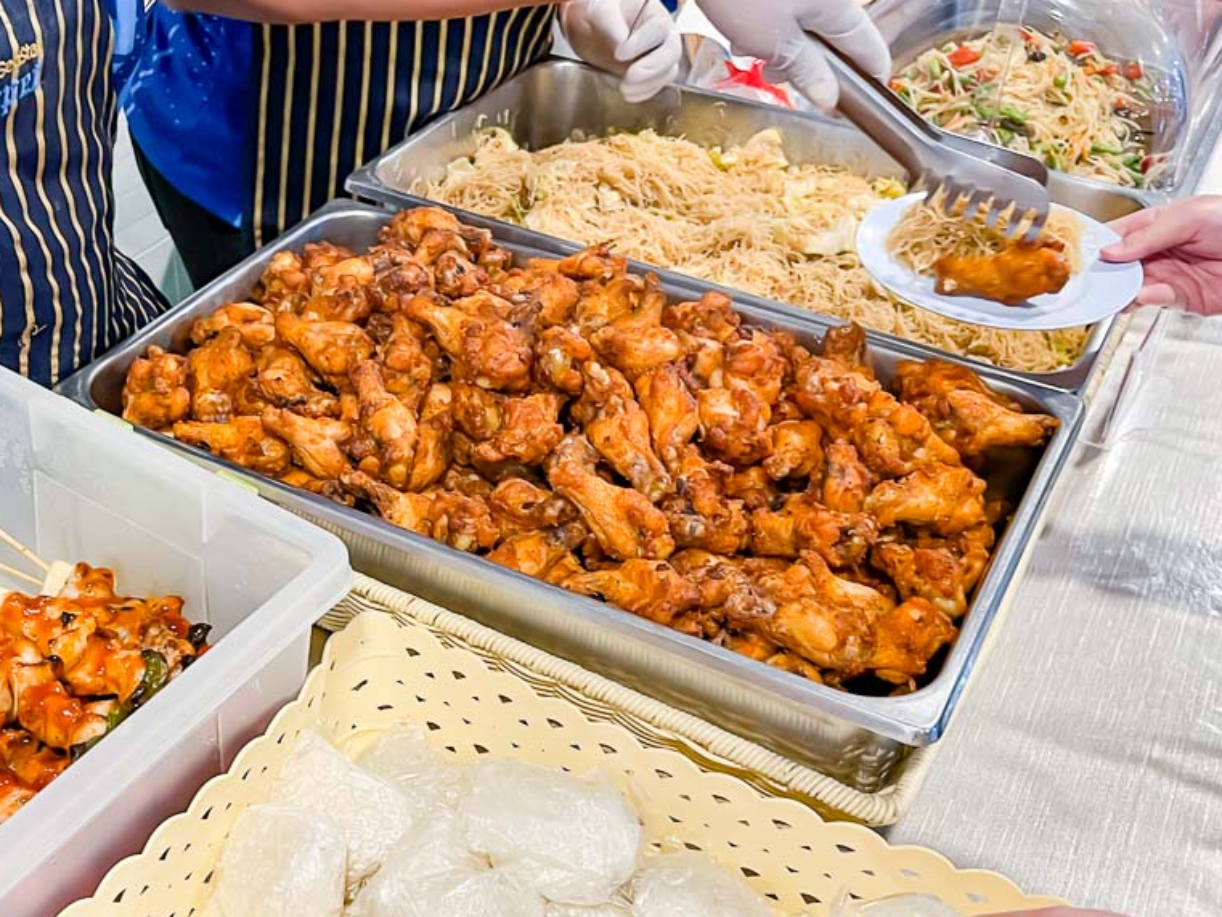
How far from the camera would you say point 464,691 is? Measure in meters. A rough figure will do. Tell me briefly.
In camera coordinates, point 464,691 has a depth of 0.78m.
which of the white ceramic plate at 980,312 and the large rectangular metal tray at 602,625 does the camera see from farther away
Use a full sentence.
Comparing the white ceramic plate at 980,312 with the large rectangular metal tray at 602,625, the object at greater depth is the white ceramic plate.
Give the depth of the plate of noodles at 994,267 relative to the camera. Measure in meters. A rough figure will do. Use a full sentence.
The distance from the camera to the plate of noodles at 994,267 comes out to 1.03m.
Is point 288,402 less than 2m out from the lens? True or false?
True.
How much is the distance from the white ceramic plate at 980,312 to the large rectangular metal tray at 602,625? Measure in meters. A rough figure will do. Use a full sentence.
The white ceramic plate at 980,312 and the large rectangular metal tray at 602,625 sit about 0.36m from each other.
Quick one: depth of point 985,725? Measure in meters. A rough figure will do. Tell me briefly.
Point 985,725 appears at a camera distance of 0.91m.
